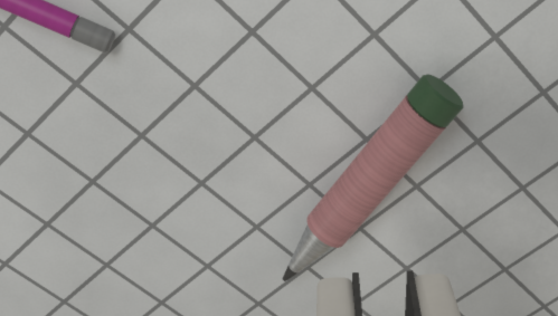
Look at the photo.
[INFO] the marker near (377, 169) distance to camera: 0.257 m
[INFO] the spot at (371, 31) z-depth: 0.247 m
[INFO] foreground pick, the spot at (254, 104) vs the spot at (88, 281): the spot at (254, 104)
